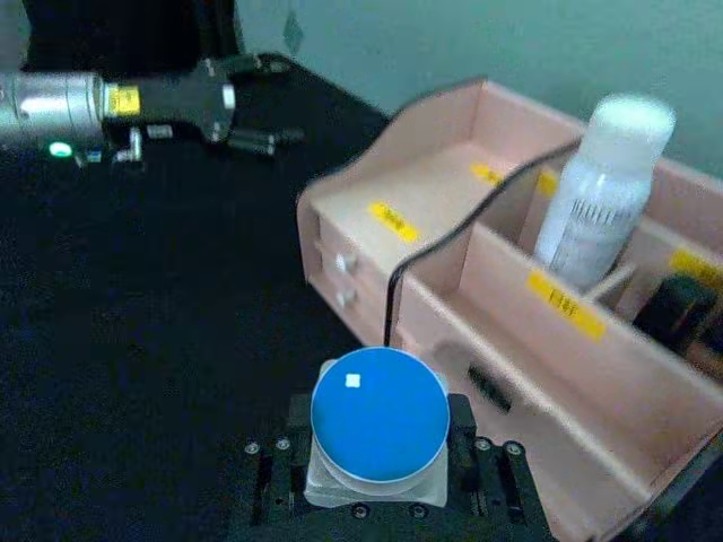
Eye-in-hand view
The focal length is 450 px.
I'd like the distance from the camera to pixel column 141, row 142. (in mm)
338 millimetres
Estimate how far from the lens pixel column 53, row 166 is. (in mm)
530 millimetres
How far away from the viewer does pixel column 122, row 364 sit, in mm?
331 millimetres
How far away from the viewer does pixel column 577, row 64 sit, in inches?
15.6 inches
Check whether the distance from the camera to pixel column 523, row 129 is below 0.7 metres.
Yes
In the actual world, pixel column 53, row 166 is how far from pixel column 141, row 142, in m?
0.279 metres
